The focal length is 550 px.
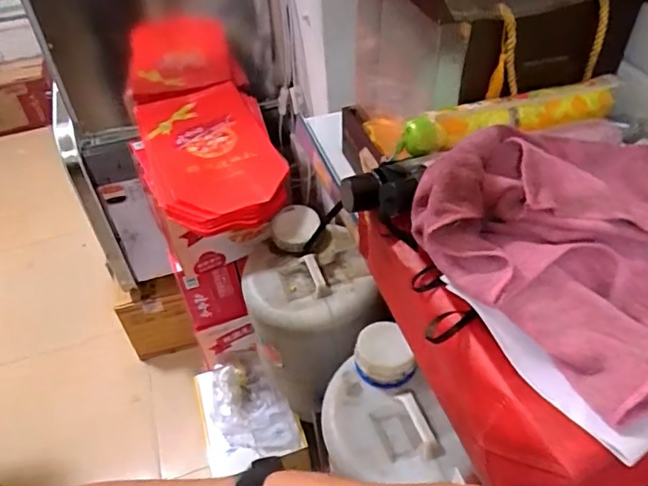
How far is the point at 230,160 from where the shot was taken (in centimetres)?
112.3

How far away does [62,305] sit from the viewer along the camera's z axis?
196.4cm

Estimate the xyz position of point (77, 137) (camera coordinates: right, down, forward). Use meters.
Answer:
(-0.564, -0.242, 1.269)

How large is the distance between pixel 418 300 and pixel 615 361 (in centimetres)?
17.4

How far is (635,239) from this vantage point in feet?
1.492

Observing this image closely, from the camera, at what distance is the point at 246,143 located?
45.24 inches

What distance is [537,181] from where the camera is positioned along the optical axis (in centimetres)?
44.6

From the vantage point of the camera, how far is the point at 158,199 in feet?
3.440

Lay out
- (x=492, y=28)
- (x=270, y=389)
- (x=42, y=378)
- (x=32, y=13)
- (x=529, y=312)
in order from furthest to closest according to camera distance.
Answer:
(x=42, y=378) > (x=270, y=389) > (x=32, y=13) > (x=492, y=28) > (x=529, y=312)

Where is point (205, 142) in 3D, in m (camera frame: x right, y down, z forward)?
(-0.251, -0.213, 1.163)

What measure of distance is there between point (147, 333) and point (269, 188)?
0.962m

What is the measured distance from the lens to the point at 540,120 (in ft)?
1.863

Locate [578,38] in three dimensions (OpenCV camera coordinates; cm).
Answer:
(27.6, -22.2, 58.5)

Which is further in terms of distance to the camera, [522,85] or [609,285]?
[522,85]

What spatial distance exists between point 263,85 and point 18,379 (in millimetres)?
1208

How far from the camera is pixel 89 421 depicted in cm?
177.0

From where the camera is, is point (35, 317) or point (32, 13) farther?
point (35, 317)

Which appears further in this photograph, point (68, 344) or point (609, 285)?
point (68, 344)

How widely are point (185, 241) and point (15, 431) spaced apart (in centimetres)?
104.8

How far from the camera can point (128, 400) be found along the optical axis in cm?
180.1

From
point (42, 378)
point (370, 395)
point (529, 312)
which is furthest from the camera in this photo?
point (42, 378)

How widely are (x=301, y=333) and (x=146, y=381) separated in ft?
3.443

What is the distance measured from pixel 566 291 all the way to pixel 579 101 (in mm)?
262
